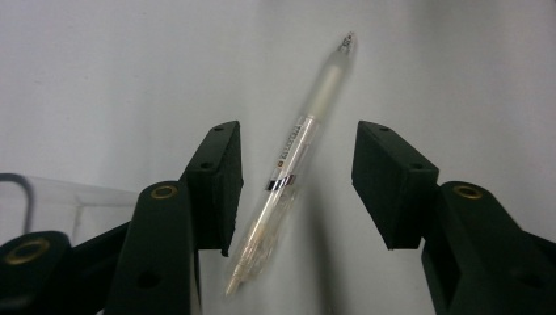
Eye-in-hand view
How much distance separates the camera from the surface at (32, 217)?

The range from the camera to the surface at (32, 217) is 15.6 cm.

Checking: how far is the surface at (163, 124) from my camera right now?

From the viewpoint of this photo, the surface at (163, 124) is 16.1 cm away.

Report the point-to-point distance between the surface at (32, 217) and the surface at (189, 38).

distance from the surface at (32, 217) to the surface at (189, 38) is roughly 13.4 cm

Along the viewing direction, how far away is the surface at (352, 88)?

Looking through the camera, the surface at (352, 88) is about 15.7 cm away.

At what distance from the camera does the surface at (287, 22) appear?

In this image, the depth of the surface at (287, 22) is roughly 16.8 cm.

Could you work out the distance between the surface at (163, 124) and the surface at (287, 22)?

Between the surface at (163, 124) and the surface at (287, 22), the distance is 9.3 cm.

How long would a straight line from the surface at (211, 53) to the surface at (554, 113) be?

In the real scene, the surface at (211, 53) and the surface at (554, 113) are separated by 18.8 cm, point to point.

